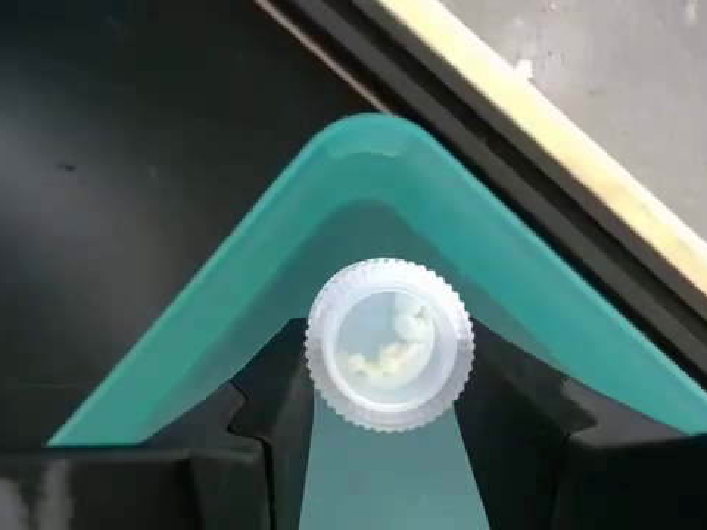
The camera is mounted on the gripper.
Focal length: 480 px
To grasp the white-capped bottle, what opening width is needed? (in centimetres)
3.2 cm.

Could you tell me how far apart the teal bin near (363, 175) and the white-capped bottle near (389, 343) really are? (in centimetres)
7.6 cm.

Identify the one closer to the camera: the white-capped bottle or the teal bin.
The white-capped bottle.

